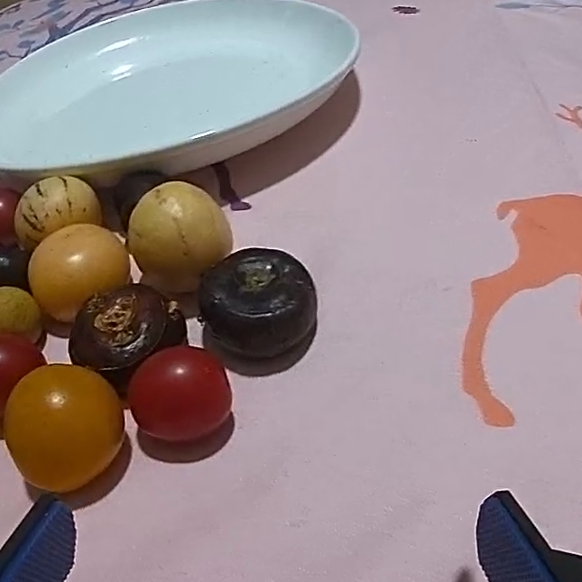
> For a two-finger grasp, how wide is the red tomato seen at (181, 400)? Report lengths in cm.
3.1
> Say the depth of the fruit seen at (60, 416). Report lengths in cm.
14.8
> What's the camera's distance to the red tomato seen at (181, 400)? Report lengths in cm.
15.9
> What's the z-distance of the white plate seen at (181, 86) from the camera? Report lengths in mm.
333
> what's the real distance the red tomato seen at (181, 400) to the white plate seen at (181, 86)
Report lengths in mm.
258
